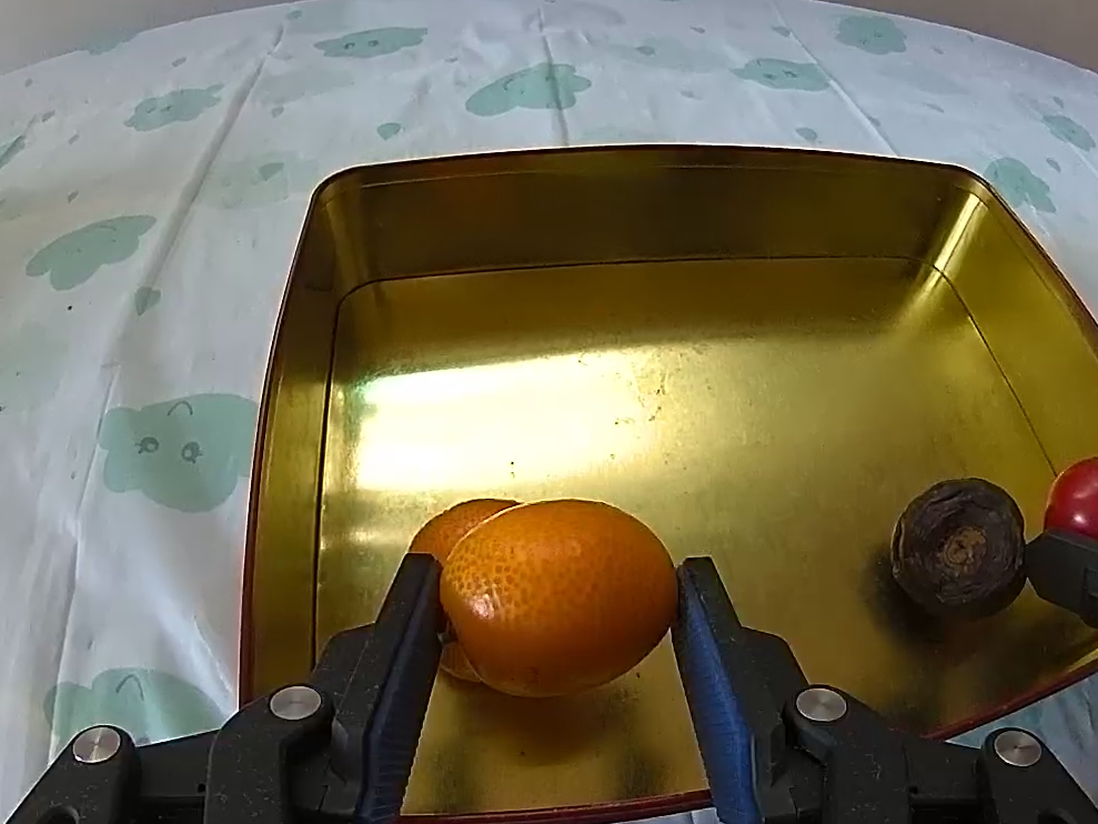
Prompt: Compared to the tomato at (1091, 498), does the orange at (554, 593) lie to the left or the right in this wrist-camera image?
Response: Left

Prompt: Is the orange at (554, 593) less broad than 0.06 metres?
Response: Yes

